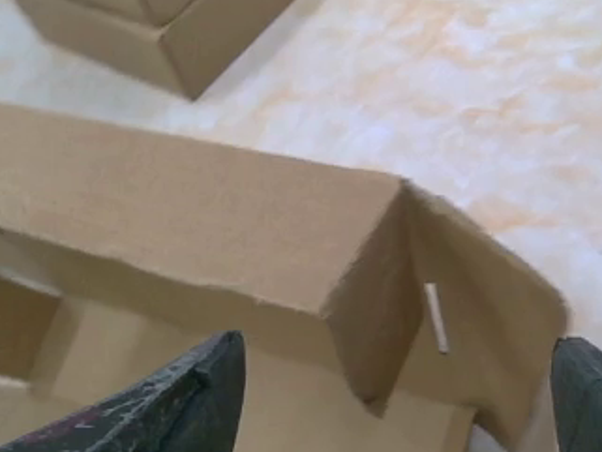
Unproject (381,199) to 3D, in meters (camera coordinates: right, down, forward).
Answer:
(0.025, -0.008, 0.229)

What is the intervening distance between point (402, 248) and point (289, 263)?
4.8cm

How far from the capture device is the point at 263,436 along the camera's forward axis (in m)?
0.399

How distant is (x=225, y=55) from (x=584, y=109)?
0.274 metres

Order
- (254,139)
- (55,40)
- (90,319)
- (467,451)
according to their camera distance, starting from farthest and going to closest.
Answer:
(55,40)
(254,139)
(90,319)
(467,451)

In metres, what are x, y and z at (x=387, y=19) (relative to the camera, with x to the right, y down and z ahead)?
(0.068, -0.162, 0.581)

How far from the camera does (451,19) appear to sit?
56.2 cm

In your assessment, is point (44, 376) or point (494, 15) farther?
point (494, 15)

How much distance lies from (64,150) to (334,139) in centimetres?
26.4

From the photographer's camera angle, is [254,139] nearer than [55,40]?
Yes

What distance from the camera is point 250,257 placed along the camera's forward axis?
22.7 centimetres

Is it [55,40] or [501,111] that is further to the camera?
[55,40]

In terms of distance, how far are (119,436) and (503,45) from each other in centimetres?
49.5

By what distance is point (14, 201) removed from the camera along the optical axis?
0.268 meters

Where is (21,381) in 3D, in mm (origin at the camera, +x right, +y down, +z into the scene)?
(-166, 94, 463)

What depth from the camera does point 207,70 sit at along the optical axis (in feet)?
1.887

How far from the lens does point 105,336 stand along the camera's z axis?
18.39 inches

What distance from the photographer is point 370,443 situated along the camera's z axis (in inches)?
14.94

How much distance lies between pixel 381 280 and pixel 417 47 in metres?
0.351

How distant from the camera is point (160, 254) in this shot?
237 mm

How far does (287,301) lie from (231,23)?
409mm

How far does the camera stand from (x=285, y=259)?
0.223 meters

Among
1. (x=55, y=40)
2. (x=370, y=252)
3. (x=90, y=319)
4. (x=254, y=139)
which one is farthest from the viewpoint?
(x=55, y=40)
